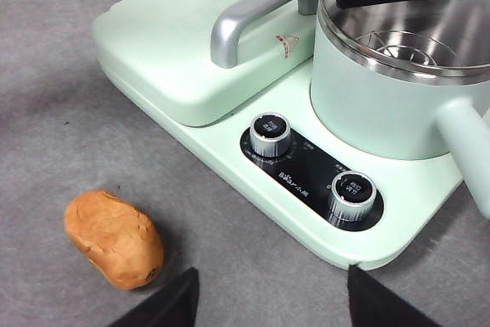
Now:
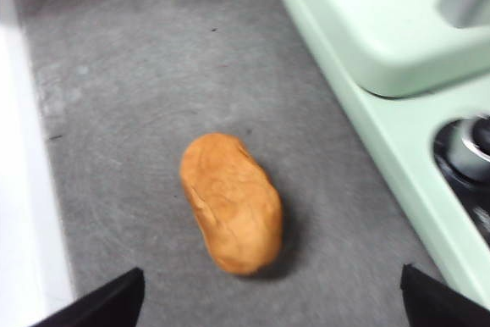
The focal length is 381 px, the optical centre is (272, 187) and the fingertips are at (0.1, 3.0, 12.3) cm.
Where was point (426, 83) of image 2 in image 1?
[227, 108]
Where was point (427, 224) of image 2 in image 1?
[262, 201]
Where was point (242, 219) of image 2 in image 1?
[123, 241]
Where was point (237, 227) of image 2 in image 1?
[121, 248]
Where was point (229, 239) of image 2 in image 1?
[117, 258]
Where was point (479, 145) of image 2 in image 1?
[263, 134]
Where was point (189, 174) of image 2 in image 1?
[72, 227]
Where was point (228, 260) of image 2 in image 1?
[124, 276]
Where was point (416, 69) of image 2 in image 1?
[211, 100]
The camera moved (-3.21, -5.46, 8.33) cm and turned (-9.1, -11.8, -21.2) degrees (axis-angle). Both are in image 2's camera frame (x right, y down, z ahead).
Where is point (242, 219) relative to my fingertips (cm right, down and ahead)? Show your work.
Same point in image 1: (123, 241)
Lens distortion: small
Corrected for the turn = (123, 241) rotated by (9.1, 11.8, 21.2) degrees = (208, 140)
Shift in y = 140 - 219 = -79 px
Pixels from centre = 140 - 187 = -47 px
Depth = (focal length * move down - pixels from centre * move ahead) / shift = (381 * (-5.46) - (-47) * 8.33) / (-79) = (-2080.26 - (-391.51)) / (-79) = -1688.75 / (-79) = 21.4 cm
Right of the camera = (x - centre x) * depth / focal length = (242 - 272) * 21.4 / 381 = -1.7 cm
Down from the camera = (y - centre y) * depth / focal length = (219 - 187) * 21.4 / 381 = 1.8 cm
From the fingertips = (right, down, depth) - fingertips = (-1.7, 1.8, 21.4) - (0.1, 3.0, 12.3) = (-1.8, -1.2, 9.1) cm
Would the fingertips close on that exact spot? no
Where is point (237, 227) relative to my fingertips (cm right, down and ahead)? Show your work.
Same point in image 1: (121, 248)
Lens distortion: small
Corrected for the turn = (121, 248) rotated by (9.1, 11.8, 21.2) degrees = (205, 145)
Shift in y = 145 - 227 = -82 px
Pixels from centre = 145 - 187 = -42 px
Depth = (focal length * move down - pixels from centre * move ahead) / shift = (381 * (-5.46) - (-42) * 8.33) / (-82) = (-2080.26 - (-349.86)) / (-82) = -1730.4 / (-82) = 21.1 cm
Right of the camera = (x - centre x) * depth / focal length = (237 - 272) * 21.1 / 381 = -1.9 cm
Down from the camera = (y - centre y) * depth / focal length = (227 - 187) * 21.1 / 381 = 2.2 cm
From the fingertips = (right, down, depth) - fingertips = (-1.9, 2.2, 21.1) - (0.1, 3.0, 12.3) = (-2.0, -0.8, 8.8) cm
Would the fingertips close on that exact spot? no
